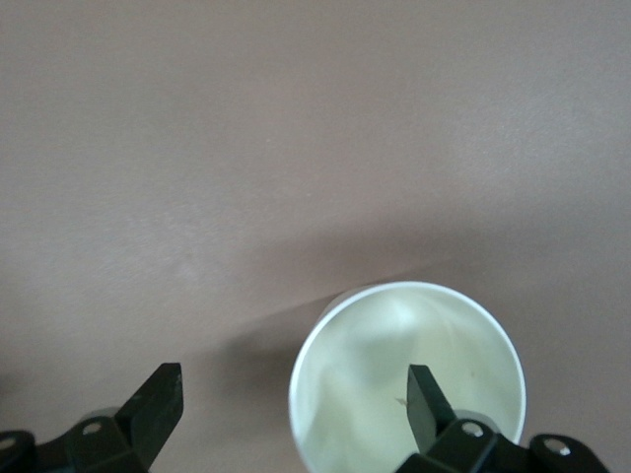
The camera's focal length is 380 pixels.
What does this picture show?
It shows a white, round, open-topped cup on a plain greyish-brown surface, with a black gripper at the bottom edge of the view.
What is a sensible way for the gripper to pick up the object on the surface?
Pinch its wall gently at the rim, with one finger inside and one outside, so that it isn't crushed or tipped.
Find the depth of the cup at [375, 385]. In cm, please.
20.0 cm
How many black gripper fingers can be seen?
Two black gripper fingers can be seen.
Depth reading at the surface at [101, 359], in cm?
19.9 cm
